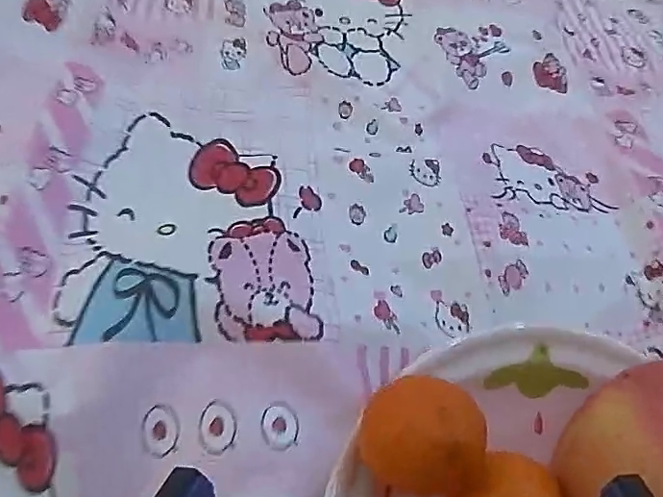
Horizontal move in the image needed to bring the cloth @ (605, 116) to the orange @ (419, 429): left.
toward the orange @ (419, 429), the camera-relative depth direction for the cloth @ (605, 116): closer
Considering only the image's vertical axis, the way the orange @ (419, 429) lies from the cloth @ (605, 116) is down.
